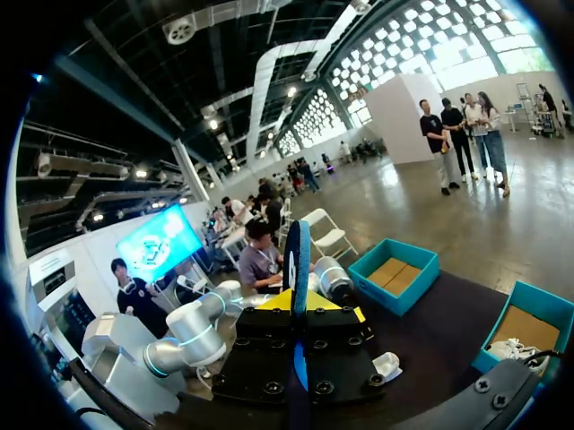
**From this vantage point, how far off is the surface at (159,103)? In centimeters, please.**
Around 340.9 cm

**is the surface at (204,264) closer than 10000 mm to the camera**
Yes

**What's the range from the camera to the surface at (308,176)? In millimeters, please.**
Around 7242 mm

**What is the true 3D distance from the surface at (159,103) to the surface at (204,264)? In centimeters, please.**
Around 482.3 cm

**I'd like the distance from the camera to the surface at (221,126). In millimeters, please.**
Around 6587 mm

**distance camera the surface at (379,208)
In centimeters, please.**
Around 357.6 cm

